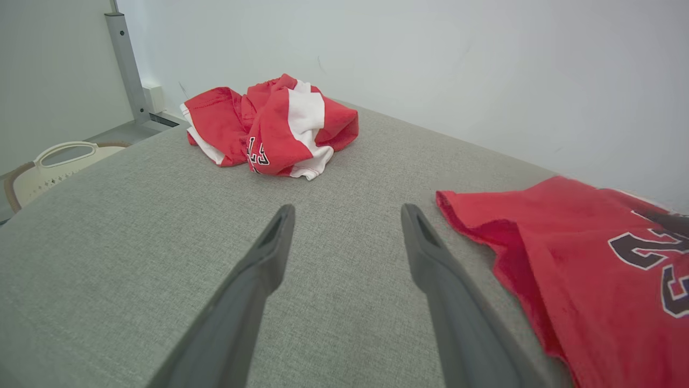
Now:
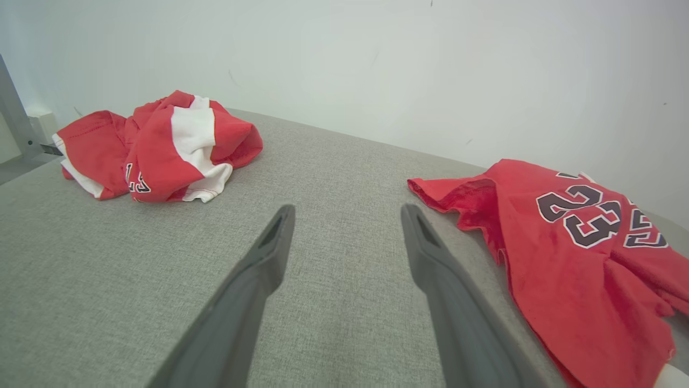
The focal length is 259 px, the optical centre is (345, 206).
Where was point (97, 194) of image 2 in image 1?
[218, 161]
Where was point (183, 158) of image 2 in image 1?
[295, 137]
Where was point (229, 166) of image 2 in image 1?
[331, 149]
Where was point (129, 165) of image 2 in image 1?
[252, 138]
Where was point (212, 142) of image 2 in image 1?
[321, 125]
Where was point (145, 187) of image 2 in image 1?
[265, 160]
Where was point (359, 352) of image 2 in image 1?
hidden
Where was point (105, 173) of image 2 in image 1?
[225, 143]
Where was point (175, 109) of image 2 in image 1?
[289, 90]
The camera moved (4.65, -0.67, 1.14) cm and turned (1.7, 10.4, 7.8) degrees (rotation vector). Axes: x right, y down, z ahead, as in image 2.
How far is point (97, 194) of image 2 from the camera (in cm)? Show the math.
In image 1: (218, 161)
Lens distortion: too large to triangulate
Depth by eye ≈ 23.1 cm
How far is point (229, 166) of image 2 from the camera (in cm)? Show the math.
In image 1: (331, 149)
Lens distortion: small
Corrected for the turn = (331, 149) rotated by (-1.7, -10.4, -7.8) degrees = (276, 161)
Disparity in x = 276 − 229 = 47 px
Pixels from centre = 276 − 345 = -69 px
Depth = (focal length × move right − pixels from centre × move ahead) ÷ disparity = (259 × 4.65 − (-69) × 1.14) ÷ 47 = (1204.35 − (-78.66)) ÷ 47 = 1283.01 ÷ 47 = 27.3 cm
